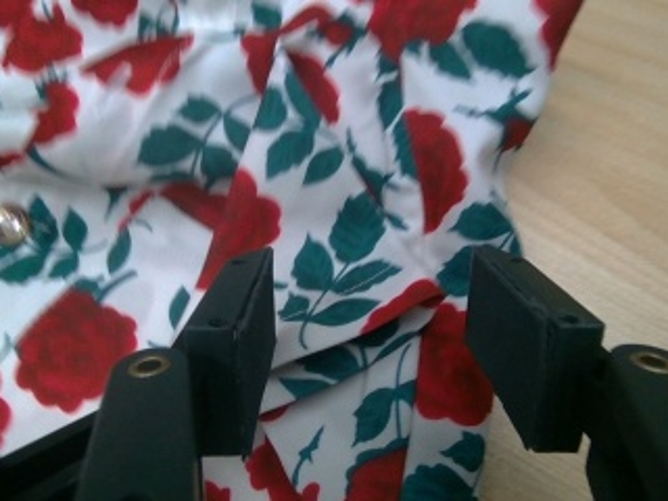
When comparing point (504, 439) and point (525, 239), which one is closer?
point (504, 439)

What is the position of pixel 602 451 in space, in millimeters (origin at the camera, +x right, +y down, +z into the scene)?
(39, 29, 65)

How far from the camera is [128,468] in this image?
48 millimetres

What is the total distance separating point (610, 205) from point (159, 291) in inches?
5.77

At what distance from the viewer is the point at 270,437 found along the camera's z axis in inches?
4.62

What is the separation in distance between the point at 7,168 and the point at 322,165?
0.337 ft

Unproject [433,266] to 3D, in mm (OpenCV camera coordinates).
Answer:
(26, 4, 118)

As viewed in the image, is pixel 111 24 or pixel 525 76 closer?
pixel 525 76

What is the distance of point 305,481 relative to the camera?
0.11m

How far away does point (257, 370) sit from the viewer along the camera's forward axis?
81 mm

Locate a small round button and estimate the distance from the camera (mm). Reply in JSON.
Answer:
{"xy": [7, 224], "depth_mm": 143}

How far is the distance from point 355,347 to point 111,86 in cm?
9.8

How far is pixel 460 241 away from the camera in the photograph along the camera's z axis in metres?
0.12

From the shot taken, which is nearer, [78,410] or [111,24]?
[78,410]

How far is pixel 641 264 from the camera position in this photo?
141 mm

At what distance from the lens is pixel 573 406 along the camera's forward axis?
7.0 cm

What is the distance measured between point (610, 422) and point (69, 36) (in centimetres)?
21.3

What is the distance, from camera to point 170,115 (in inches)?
5.09
